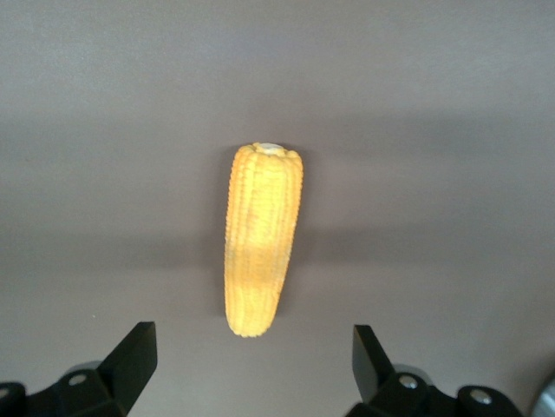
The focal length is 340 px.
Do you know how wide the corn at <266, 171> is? My estimate is 4.7 cm.
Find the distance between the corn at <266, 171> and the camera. It's 21.8 cm away.
